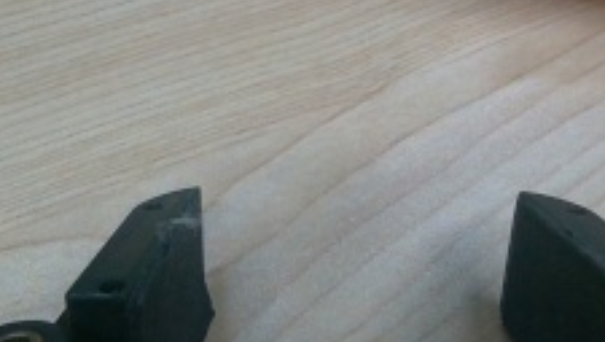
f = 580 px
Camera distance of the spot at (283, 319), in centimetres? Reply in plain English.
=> The range from the camera to the spot at (283, 319) is 10.3 cm.
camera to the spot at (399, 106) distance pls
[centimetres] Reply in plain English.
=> In camera coordinates, the spot at (399, 106) has a depth of 13.1 cm.
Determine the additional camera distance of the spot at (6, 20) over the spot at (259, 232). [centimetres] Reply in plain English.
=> Measured from the camera, the spot at (6, 20) sits behind the spot at (259, 232) by 3.1 cm.
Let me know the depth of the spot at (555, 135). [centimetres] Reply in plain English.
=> The z-distance from the camera to the spot at (555, 135) is 12.7 cm.
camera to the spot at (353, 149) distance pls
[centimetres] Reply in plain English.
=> The estimated depth of the spot at (353, 149) from the camera is 12.4 cm.
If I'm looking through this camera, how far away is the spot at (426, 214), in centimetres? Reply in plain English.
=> The estimated depth of the spot at (426, 214) from the camera is 11.6 cm.
